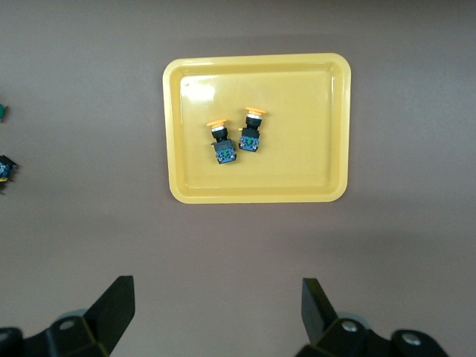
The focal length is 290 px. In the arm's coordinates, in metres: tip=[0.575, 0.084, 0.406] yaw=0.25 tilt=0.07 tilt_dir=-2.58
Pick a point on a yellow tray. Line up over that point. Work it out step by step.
Yellow tray: pixel (256, 195)
Where the gripper would land: (246, 181)
Gap right in the image ≈ 0.019 m
Gap up in the image ≈ -0.026 m
Image right, in the arm's axes = (cos(yaw), sin(yaw)) = (cos(0.25), sin(0.25)) = (0.969, 0.247)
Image up, in the arm's axes = (-sin(yaw), cos(yaw)) = (-0.247, 0.969)
Move = gap right × image right + gap up × image up = 0.019 × (0.969, 0.247) + (-0.026) × (-0.247, 0.969) = (0.025, -0.021) m
New position = tip + move = (0.575, 0.084) + (0.025, -0.021) = (0.600, 0.063) m
Distance to move = √(0.025² + (-0.021)²) = 0.033 m
Already lined up (within 0.02 m)? 0.033 ≥ 0.02, so no
